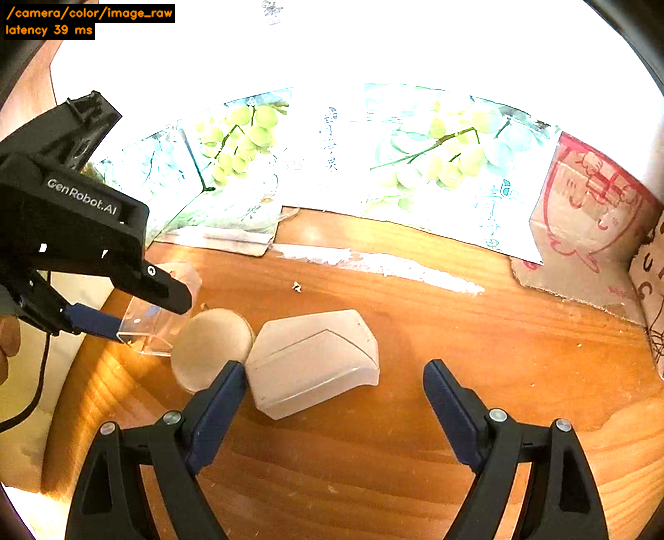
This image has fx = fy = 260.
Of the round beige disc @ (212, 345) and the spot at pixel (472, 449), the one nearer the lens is the spot at pixel (472, 449).
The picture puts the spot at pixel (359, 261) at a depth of 17.4 cm.
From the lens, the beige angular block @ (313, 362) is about 10.7 cm away.
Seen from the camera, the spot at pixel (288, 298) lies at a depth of 16.0 cm.
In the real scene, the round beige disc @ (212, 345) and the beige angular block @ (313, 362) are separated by 6.0 cm, point to point.
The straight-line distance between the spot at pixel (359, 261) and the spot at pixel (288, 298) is 5.4 cm.
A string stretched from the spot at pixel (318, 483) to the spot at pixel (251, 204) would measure 23.8 cm.
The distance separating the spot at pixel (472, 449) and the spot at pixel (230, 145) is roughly 30.3 cm.
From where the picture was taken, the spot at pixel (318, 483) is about 9.4 cm away.
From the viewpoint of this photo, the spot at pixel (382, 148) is 18.7 cm away.
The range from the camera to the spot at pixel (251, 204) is 23.5 cm.
